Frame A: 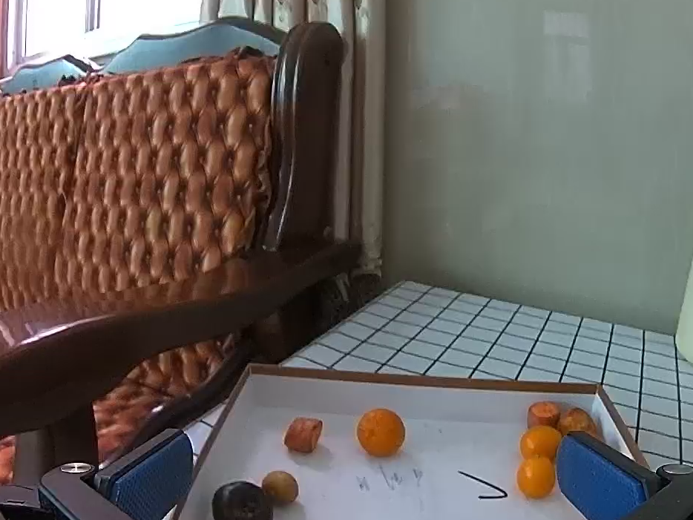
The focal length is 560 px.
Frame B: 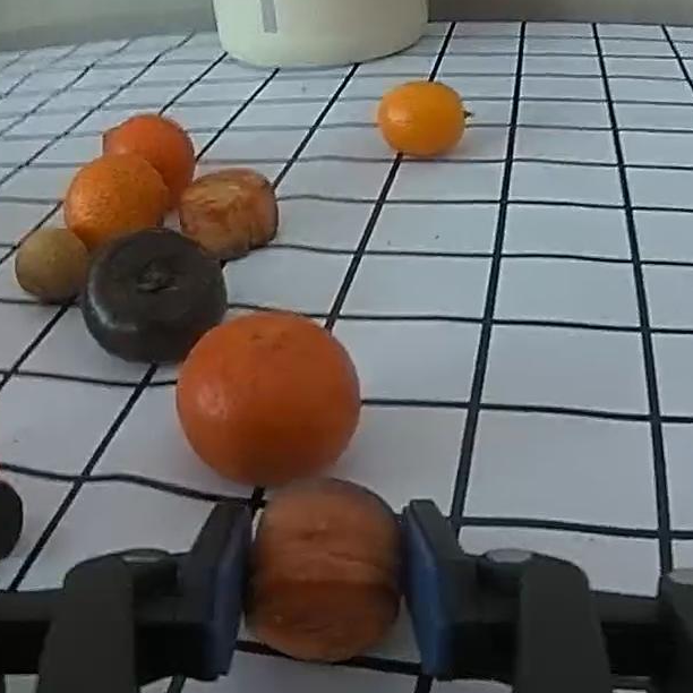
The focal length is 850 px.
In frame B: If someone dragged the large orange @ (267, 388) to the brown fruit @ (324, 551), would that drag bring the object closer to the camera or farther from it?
closer

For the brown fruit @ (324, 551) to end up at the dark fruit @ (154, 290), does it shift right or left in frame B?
left

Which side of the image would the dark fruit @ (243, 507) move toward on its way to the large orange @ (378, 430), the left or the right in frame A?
right

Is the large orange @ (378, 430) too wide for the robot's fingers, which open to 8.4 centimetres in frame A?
Nope

